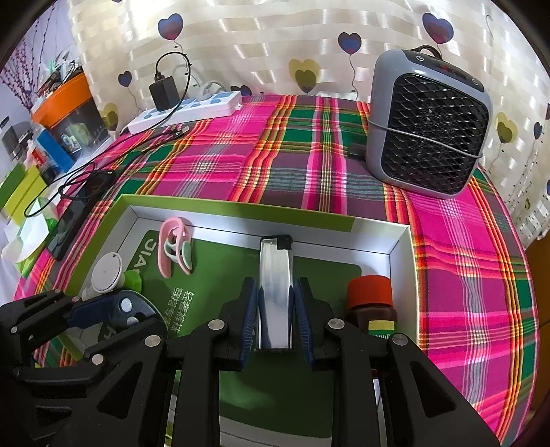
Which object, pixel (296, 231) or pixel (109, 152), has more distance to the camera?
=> Pixel (109, 152) lies farther out.
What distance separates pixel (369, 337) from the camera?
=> It's 7.0 cm away.
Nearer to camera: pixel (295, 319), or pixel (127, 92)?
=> Pixel (295, 319), I think.
